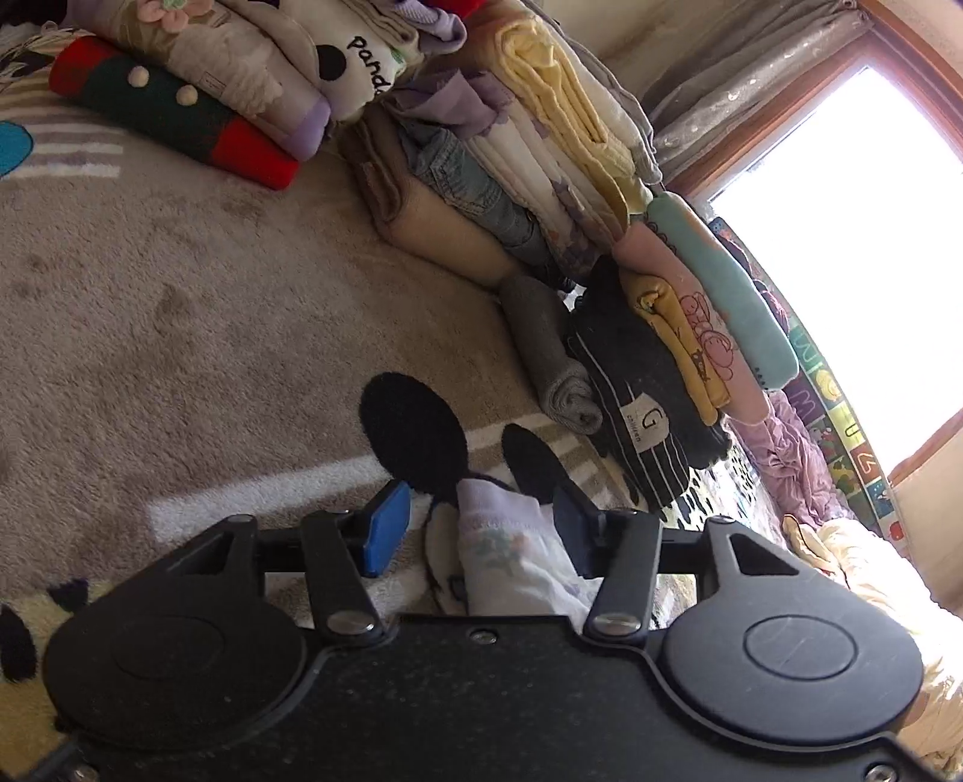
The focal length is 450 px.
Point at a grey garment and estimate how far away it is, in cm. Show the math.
Pixel: (536, 316)
Edges: (524, 277), (577, 433)
Apparent size = sqrt((577 - 524)^2 + (433 - 277)^2) = 165 px
Real size: about 13.8 cm
Depth = focal length * real size / apparent size = 450 * 13.8 / 165 = 37.6 cm
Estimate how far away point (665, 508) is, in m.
0.384
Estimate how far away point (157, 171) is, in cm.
16.8
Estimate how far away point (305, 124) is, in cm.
20.8
